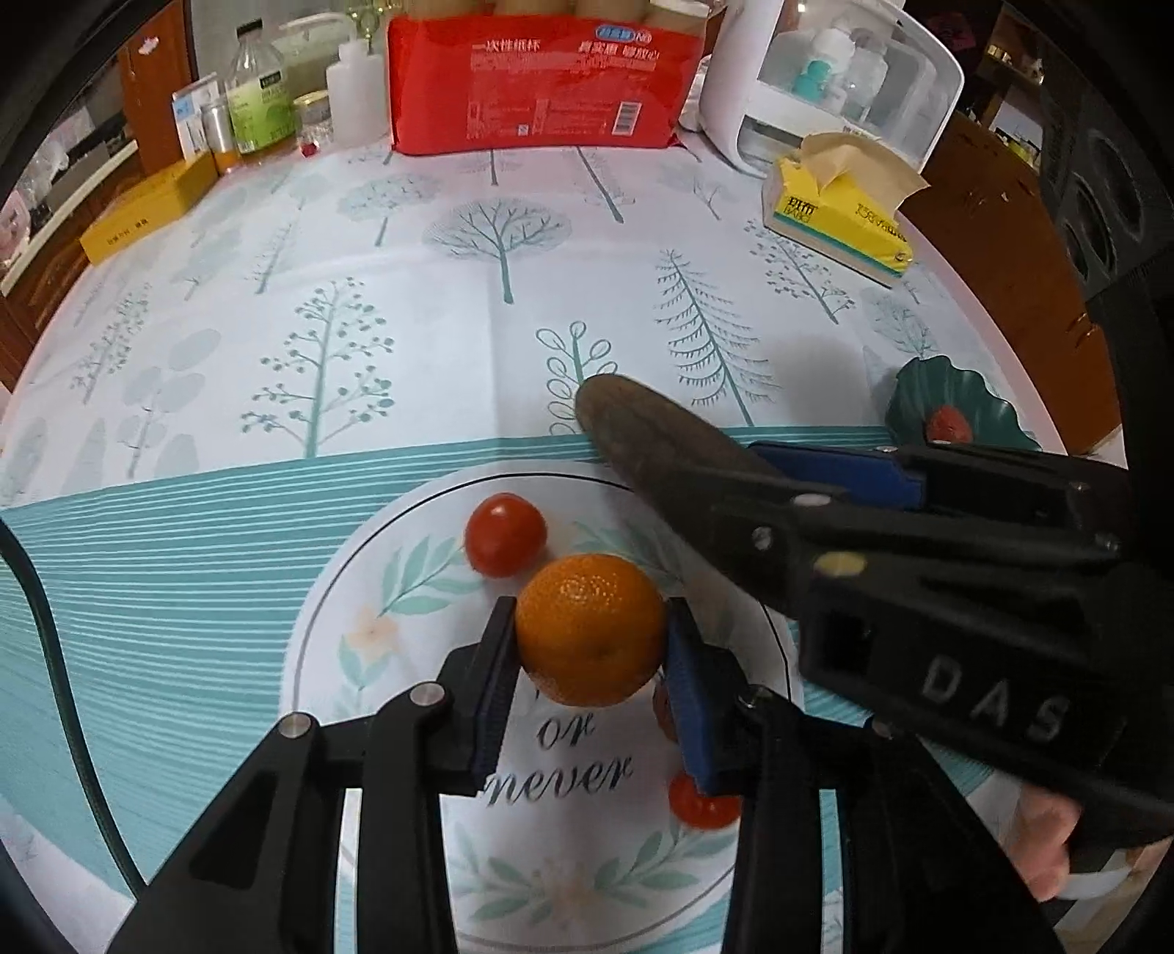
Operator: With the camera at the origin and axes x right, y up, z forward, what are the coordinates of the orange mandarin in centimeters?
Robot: (0.1, -2.9, 10.0)
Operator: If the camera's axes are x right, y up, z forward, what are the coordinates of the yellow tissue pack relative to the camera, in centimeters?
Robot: (21.2, 23.1, 28.1)
